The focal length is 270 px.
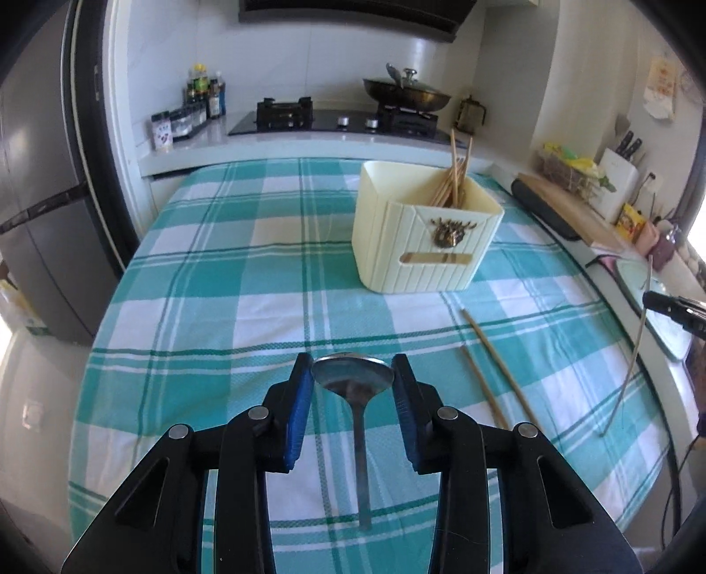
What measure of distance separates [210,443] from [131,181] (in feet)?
2.471

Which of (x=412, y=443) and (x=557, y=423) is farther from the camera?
(x=557, y=423)

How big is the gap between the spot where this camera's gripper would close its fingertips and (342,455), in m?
0.126

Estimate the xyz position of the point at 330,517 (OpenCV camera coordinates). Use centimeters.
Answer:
(-1.6, 17.9, 16.2)

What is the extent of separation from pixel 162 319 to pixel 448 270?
1.170 feet

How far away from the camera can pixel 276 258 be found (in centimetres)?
36.2

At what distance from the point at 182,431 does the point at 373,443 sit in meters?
0.189

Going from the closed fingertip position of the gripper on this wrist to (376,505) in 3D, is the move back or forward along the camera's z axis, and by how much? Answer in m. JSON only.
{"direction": "forward", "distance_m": 0.042}

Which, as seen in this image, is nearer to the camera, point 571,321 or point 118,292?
point 118,292

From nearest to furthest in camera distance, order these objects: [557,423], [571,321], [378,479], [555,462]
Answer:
[555,462] → [378,479] → [557,423] → [571,321]

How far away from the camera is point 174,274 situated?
1.051 feet

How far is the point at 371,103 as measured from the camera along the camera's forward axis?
1.008 meters

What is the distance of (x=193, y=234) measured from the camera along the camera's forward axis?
38.7 cm

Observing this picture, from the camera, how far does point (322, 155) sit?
0.625 meters

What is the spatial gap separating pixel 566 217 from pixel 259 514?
0.711m

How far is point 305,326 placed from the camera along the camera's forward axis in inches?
11.48

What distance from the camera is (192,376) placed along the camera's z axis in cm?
23.1

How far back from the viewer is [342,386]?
115 millimetres

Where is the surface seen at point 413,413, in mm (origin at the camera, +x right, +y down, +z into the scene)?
(20, 38, 78)

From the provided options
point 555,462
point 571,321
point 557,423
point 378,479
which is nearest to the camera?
point 555,462

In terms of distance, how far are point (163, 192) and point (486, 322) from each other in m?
0.815

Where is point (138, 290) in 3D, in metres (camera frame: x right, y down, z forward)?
(-0.293, -0.003, 0.293)

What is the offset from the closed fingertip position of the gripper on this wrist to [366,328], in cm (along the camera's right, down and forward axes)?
(1.8, 0.5, 16.9)

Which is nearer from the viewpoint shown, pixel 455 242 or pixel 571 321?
pixel 455 242

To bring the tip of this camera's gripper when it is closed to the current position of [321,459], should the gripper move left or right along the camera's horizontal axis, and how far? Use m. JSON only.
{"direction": "left", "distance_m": 0.024}

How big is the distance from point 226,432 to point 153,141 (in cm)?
86.0

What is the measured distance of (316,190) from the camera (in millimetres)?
520
